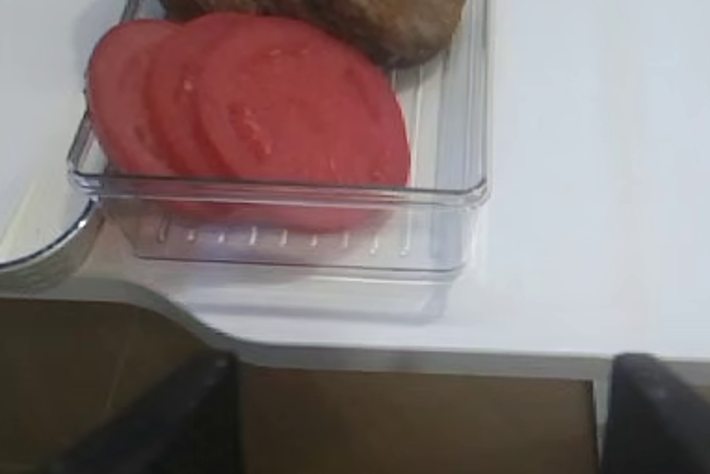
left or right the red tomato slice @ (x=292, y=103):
Left
